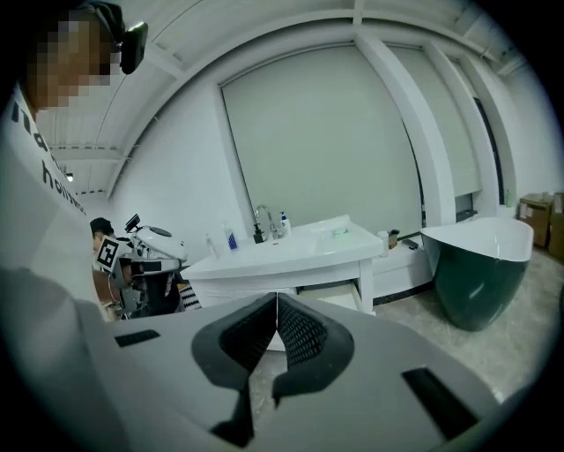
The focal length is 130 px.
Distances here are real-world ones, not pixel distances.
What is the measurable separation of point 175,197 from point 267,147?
1.11 meters

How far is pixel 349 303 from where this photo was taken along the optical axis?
0.49 metres

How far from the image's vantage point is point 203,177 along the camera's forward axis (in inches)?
42.20

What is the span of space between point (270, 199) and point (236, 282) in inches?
30.05

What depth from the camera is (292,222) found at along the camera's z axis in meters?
1.15

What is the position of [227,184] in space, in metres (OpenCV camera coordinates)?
(-0.430, -0.348, 1.021)

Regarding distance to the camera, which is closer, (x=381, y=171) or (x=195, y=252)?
(x=381, y=171)

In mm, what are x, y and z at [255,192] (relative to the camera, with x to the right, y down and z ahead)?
(-229, -323, 1176)

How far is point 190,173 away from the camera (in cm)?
110.3

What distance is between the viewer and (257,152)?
109.1cm

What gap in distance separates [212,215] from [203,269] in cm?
62.2

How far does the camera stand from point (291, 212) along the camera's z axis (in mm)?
1137

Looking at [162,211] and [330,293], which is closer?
[330,293]

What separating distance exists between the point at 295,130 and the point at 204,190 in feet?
3.13

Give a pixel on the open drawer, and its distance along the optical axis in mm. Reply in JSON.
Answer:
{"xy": [332, 297], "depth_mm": 536}

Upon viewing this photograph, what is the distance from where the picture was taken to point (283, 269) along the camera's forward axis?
48.6cm

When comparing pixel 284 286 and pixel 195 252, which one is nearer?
pixel 284 286

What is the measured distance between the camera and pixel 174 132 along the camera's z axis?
3.565ft
